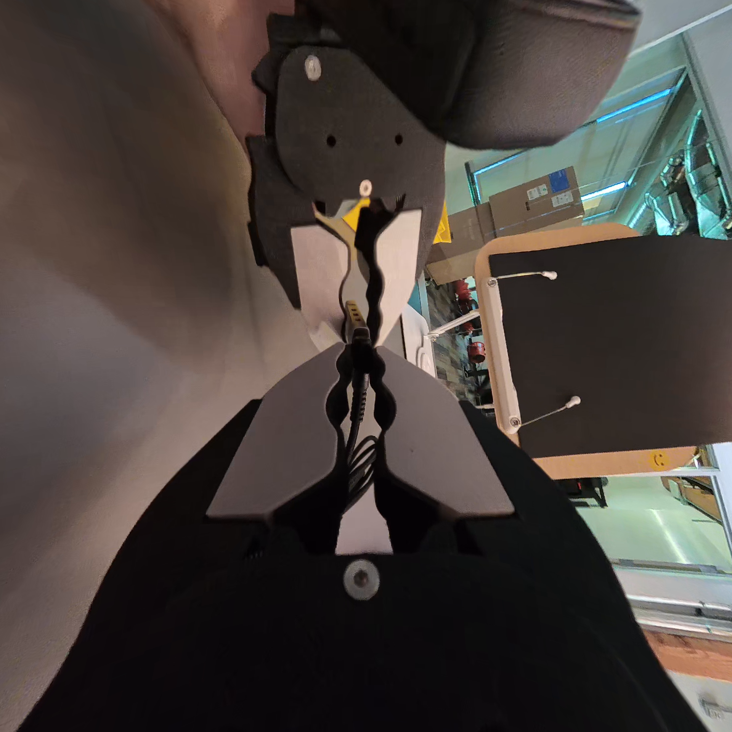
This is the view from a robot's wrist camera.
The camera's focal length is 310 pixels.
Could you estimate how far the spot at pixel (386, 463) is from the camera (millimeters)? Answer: 75
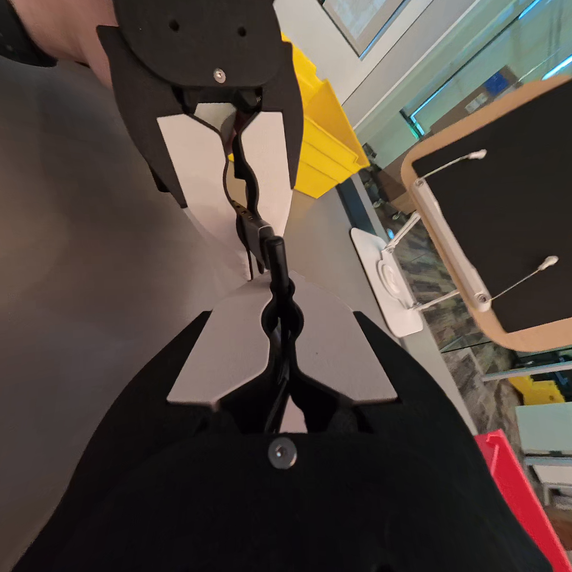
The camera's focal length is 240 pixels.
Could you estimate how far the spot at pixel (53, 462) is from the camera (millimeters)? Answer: 119
